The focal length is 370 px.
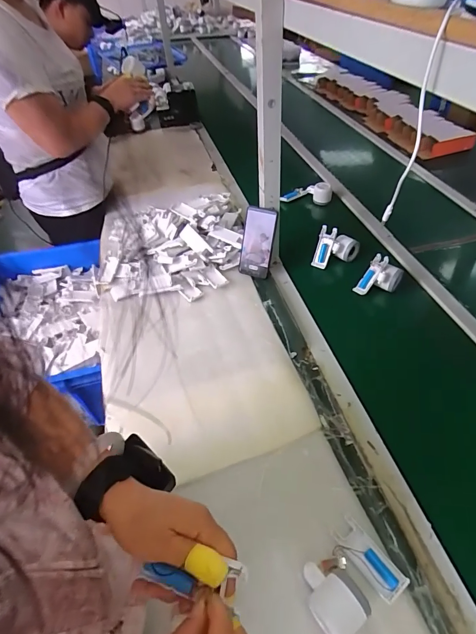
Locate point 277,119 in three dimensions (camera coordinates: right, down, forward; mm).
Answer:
(83, -394, 725)

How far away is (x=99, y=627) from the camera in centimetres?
28.2

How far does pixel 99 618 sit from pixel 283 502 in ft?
1.05

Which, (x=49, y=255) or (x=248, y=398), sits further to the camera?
(x=49, y=255)

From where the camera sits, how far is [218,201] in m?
1.13

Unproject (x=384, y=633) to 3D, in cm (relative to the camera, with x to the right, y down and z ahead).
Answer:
(17.8, 38.1, 42.5)

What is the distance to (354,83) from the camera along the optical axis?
1892 mm

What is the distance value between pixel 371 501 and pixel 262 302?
1.489 ft

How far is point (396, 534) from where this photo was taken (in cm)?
49.8

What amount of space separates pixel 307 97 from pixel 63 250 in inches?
60.48

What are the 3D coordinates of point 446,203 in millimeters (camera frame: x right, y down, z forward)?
(715, -390, 1198)

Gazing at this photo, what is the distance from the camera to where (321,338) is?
0.75 meters

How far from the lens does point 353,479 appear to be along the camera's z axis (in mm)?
556

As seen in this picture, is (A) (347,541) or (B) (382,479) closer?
(A) (347,541)

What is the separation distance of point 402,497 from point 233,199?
94.6 cm

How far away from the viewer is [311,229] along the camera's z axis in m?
1.16

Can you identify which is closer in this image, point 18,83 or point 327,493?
point 327,493

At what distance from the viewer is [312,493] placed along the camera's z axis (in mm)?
543

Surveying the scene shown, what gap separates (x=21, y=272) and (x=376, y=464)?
3.635ft

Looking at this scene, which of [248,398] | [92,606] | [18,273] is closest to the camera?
[92,606]

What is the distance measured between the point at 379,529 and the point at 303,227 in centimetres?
88.8

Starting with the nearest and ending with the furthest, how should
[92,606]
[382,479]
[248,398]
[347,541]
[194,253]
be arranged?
[92,606], [347,541], [382,479], [248,398], [194,253]

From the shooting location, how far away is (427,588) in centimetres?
45.2
